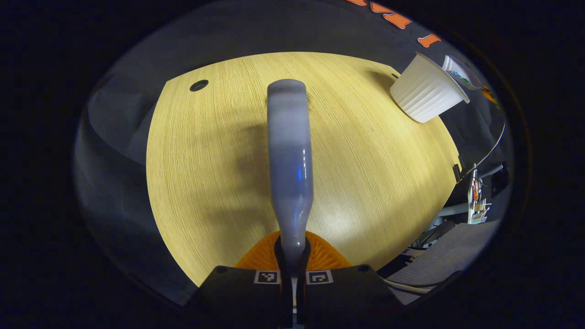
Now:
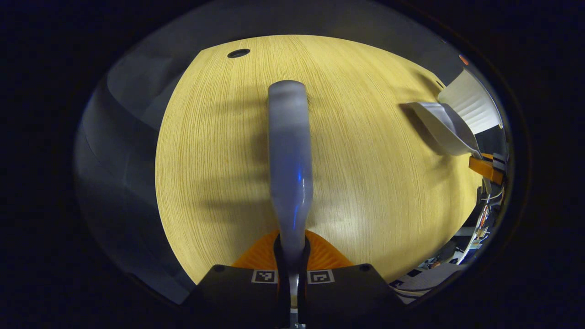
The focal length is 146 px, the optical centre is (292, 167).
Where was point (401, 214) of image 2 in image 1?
[398, 192]
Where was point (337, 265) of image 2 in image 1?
on the gripper
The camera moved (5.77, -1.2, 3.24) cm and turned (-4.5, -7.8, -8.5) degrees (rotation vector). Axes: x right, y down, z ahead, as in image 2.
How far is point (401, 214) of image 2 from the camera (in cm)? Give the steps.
In image 1: (398, 192)
Lens distortion: too large to triangulate
Estimated depth ≈ 17.5 cm
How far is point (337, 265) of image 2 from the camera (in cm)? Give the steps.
In image 1: it moves with the camera, so can't triangulate
Estimated depth ≈ 7.8 cm
